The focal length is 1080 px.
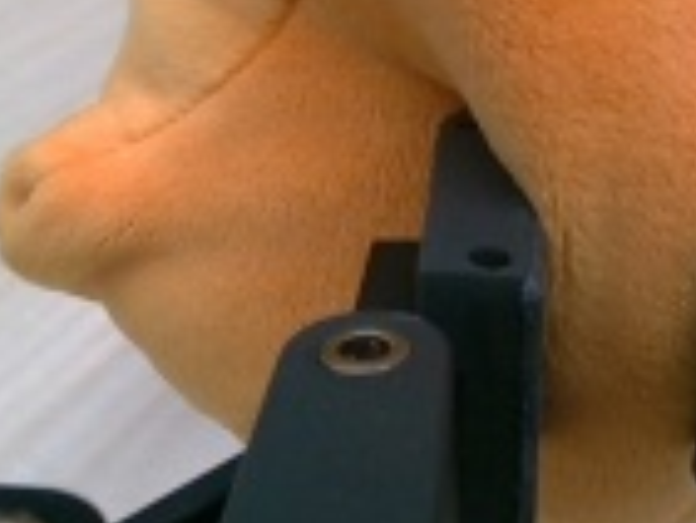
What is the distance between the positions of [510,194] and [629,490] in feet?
0.098

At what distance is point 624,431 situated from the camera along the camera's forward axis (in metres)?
0.092

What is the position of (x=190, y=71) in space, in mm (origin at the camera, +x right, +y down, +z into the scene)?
(-15, -18, 104)

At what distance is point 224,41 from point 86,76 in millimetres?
219

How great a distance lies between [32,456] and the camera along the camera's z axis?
0.221 m

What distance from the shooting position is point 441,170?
91mm

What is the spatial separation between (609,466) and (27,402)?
161 mm

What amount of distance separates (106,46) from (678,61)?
26.3 cm

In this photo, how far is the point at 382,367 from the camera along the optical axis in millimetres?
71

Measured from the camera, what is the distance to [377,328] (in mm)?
75

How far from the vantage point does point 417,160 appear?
4.01 inches

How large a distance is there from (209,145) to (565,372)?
0.131 feet

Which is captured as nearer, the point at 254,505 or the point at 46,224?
the point at 254,505

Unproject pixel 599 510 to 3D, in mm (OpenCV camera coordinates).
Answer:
(23, 22, 98)

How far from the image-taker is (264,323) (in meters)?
0.112

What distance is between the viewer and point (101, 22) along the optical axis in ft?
1.078

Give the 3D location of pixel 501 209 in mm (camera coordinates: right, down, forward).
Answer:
(12, -4, 85)

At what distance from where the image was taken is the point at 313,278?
108 millimetres
